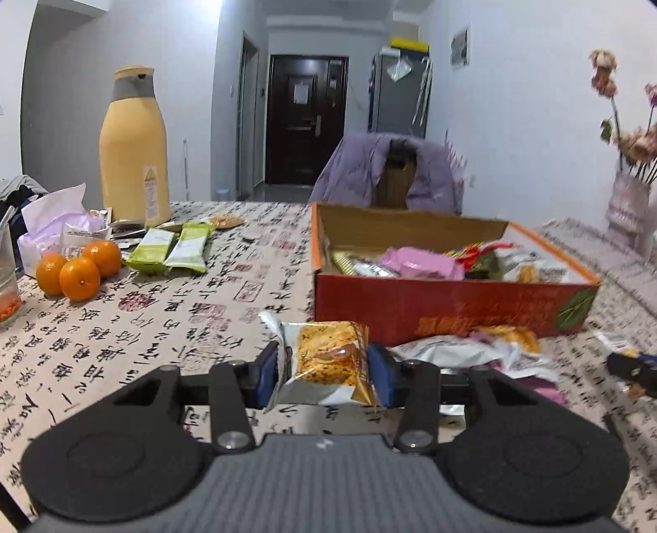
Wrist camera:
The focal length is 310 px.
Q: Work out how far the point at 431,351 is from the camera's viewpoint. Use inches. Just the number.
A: 8.4
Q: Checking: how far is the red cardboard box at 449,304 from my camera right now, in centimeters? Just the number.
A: 24.7
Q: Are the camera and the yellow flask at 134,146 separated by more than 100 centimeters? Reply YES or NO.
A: NO.
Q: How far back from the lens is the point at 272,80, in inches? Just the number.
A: 161.4
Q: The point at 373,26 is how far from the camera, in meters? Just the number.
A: 3.506
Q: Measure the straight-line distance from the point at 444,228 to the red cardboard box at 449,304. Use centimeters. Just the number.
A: 24.2
